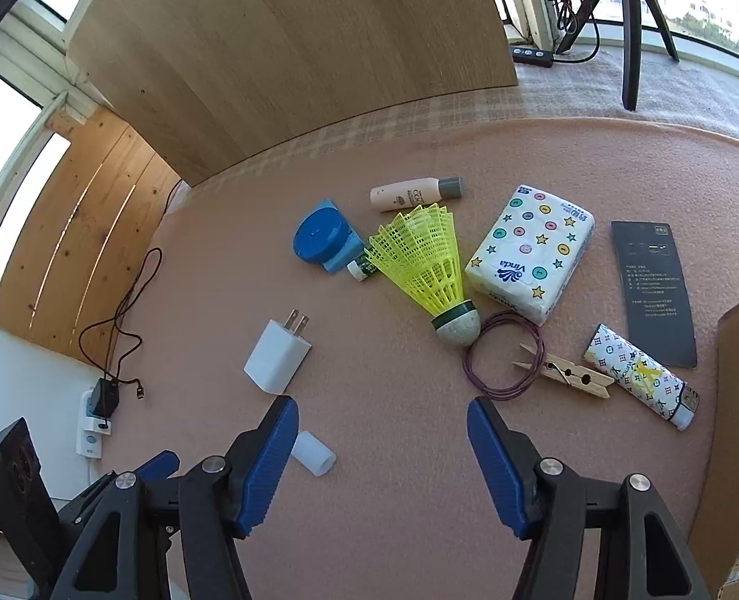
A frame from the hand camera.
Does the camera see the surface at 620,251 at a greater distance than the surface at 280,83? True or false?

false

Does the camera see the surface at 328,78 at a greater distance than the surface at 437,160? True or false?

true

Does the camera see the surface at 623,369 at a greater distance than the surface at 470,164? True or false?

false

